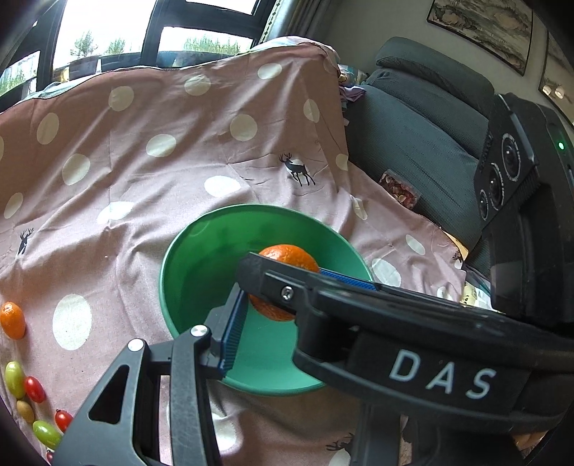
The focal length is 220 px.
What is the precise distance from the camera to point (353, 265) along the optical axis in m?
0.243

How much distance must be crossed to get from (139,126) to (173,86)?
14.3 cm

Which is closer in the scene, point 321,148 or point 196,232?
point 196,232

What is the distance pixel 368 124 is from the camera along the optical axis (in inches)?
25.13

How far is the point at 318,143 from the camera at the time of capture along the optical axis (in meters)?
0.538

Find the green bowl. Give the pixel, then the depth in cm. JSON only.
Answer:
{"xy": [190, 265], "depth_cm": 22.1}

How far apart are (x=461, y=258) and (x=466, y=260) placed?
0.418 ft

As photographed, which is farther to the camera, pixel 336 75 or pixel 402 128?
pixel 402 128

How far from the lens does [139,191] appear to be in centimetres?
31.7

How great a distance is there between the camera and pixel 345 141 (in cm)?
61.0

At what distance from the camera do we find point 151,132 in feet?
1.238

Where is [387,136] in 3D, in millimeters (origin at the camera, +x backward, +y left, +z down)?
(-610, -321, -319)

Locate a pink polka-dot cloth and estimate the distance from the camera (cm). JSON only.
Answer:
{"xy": [144, 172], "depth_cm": 34.5}

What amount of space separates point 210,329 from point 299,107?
22.21 inches

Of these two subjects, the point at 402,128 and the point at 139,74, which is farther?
the point at 402,128

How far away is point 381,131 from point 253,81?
16.95 inches

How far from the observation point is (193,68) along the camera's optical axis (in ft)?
1.372

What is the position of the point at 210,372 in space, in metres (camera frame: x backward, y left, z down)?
(-0.063, 0.027, 0.049)

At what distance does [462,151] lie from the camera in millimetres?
533

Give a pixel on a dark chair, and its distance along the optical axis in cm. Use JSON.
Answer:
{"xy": [423, 143], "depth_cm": 57.1}
